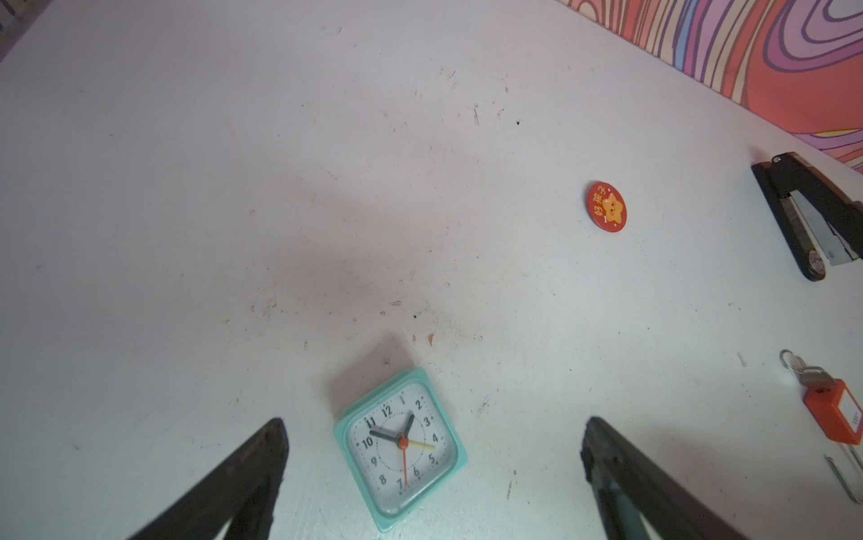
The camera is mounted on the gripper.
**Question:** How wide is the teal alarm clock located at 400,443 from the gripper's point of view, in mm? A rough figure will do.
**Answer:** around 59 mm

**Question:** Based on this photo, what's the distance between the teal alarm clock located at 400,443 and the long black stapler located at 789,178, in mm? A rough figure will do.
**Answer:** around 547 mm

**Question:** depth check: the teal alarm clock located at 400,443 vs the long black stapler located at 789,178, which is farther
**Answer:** the long black stapler

